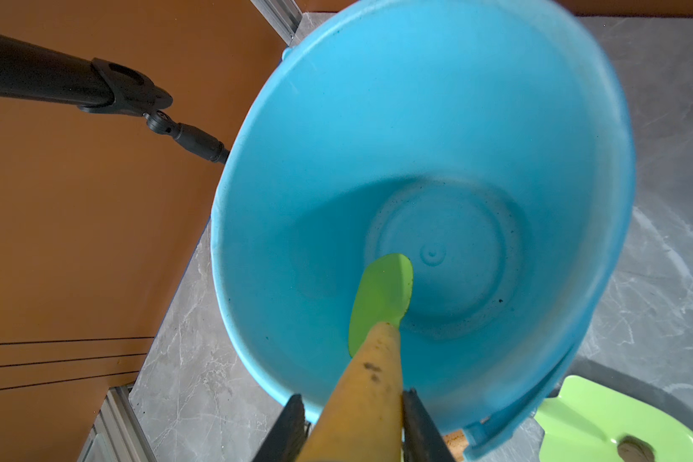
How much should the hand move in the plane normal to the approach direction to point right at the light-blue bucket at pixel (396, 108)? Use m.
Right: 0.028 m / up: 0.080 m

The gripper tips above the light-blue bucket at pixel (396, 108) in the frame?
No

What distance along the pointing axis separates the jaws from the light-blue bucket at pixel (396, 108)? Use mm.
Roughly 156 mm

